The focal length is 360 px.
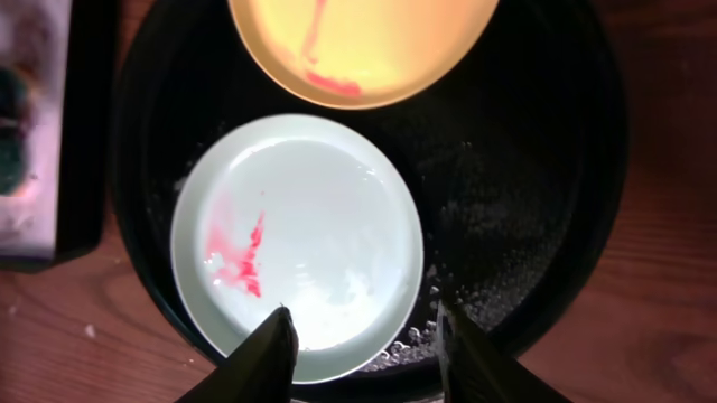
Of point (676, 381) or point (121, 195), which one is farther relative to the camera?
point (121, 195)

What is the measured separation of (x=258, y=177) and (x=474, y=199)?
154mm

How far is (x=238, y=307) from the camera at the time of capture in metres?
0.276

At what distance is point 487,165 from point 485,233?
0.045m

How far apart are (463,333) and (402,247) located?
171 millimetres

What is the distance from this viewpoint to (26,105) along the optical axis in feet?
1.010

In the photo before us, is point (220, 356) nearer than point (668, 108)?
No

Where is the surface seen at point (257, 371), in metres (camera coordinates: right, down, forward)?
(-0.018, 0.032, 0.067)

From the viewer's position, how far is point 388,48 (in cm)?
24.0

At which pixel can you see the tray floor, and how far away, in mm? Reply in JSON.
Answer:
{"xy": [527, 146], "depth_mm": 231}

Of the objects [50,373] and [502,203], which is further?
[50,373]

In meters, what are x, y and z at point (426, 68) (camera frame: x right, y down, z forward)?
(0.045, -0.084, 0.232)

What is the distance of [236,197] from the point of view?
0.274 m

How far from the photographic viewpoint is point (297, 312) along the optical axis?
0.263 meters

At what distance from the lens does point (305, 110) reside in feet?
0.861

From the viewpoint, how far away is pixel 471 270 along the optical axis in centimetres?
23.9

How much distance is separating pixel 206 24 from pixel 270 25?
0.206 ft

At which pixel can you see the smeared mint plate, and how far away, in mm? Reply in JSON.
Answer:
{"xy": [298, 234], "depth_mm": 264}

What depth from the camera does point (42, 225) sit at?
308 millimetres
